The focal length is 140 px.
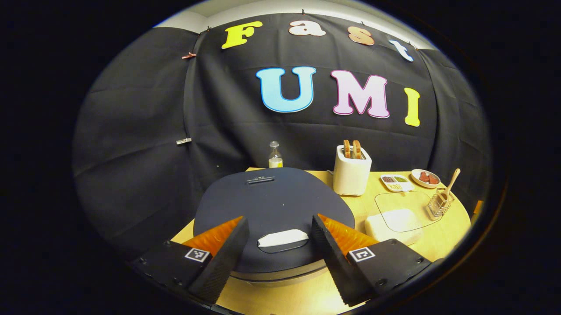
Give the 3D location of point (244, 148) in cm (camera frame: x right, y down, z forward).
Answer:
(-21.2, -7.7, 79.8)

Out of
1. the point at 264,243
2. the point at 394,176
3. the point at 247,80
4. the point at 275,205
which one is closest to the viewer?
the point at 264,243

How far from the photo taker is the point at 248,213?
177mm

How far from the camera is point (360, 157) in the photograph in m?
0.45

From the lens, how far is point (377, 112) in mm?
604

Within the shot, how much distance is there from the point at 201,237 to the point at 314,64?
852mm

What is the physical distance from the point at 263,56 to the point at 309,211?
869 mm

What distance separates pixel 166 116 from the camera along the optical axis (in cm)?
56.6

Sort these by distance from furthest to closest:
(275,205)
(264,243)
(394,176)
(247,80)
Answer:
1. (247,80)
2. (394,176)
3. (275,205)
4. (264,243)

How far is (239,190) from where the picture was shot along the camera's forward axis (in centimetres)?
22.9

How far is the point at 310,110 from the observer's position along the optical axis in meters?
0.67

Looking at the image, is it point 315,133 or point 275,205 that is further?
point 315,133

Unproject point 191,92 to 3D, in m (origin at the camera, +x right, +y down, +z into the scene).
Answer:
(-0.595, -0.509, 0.682)

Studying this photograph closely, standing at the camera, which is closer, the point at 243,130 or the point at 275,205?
the point at 275,205

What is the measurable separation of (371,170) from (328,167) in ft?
0.94

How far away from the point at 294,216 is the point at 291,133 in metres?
0.61

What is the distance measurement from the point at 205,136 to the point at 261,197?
0.76 m

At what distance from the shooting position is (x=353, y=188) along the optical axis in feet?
1.49

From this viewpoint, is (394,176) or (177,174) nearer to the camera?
(394,176)

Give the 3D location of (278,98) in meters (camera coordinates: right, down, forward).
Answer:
(-0.013, -0.368, 0.673)

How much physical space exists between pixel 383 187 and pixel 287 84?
2.426ft

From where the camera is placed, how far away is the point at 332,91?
61.4 centimetres

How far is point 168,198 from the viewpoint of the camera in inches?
22.75
